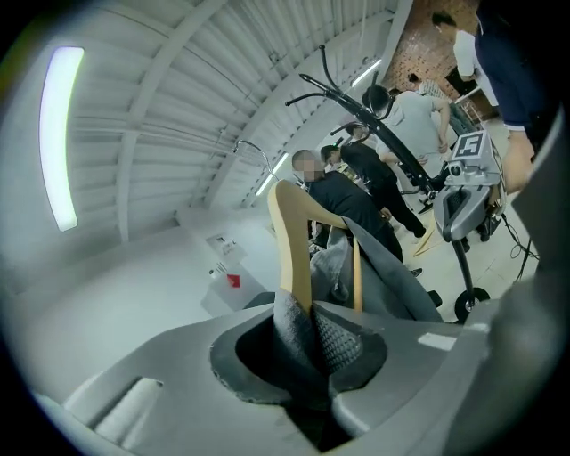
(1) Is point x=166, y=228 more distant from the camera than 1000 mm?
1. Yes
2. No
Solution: 1.
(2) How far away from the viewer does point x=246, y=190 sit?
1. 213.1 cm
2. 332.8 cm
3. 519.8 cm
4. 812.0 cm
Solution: 2.
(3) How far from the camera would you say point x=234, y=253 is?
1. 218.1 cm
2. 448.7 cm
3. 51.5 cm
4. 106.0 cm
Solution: 1.
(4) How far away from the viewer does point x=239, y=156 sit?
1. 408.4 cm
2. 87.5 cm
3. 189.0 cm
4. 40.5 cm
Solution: 3.
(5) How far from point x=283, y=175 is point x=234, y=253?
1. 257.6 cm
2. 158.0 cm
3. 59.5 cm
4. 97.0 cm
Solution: 1.
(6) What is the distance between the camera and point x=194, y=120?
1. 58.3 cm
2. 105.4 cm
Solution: 2.
